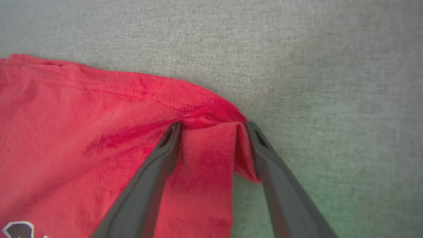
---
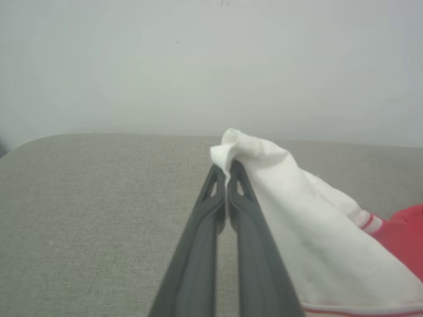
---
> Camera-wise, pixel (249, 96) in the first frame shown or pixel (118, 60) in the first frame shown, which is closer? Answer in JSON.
{"value": "pixel (249, 96) in the first frame shown"}
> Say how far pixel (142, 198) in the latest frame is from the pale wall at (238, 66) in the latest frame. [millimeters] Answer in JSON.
{"value_mm": 413}
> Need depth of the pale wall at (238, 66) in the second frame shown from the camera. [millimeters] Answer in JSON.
{"value_mm": 545}
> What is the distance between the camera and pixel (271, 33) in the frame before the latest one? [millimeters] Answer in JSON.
{"value_mm": 96}
